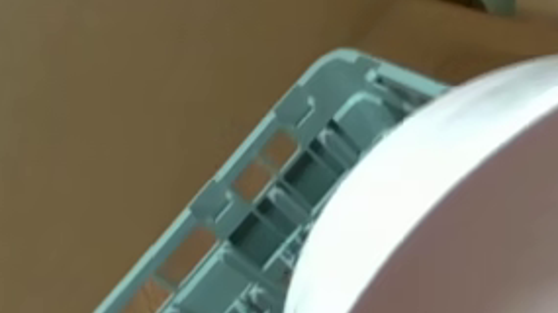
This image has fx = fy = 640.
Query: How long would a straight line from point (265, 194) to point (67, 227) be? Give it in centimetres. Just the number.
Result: 21.6
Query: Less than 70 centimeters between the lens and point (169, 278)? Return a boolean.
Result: True
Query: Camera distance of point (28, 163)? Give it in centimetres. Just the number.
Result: 55.2
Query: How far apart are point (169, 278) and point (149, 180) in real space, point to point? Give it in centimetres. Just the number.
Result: 16.1
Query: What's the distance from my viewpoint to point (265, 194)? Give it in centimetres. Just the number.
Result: 48.0
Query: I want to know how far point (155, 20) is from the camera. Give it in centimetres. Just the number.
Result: 56.2
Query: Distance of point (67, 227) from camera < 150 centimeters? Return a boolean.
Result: True
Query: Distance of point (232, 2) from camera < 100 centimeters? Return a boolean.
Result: True
